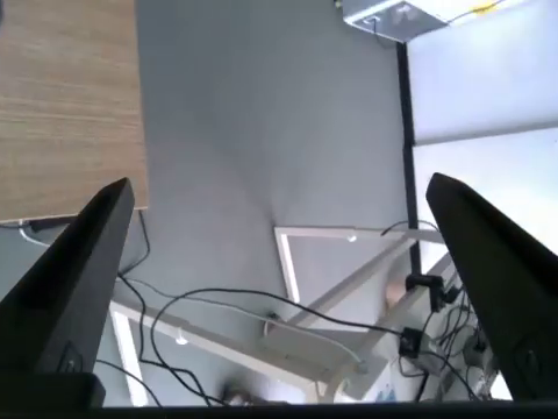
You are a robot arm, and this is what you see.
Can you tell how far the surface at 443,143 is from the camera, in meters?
I'd say 2.16 meters.
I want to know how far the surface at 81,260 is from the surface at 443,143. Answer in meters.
It comes to 2.31 meters.
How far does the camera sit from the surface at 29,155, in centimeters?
The camera is 27 centimeters from the surface at 29,155.
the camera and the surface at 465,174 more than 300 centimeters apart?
No.
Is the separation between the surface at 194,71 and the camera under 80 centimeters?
No.
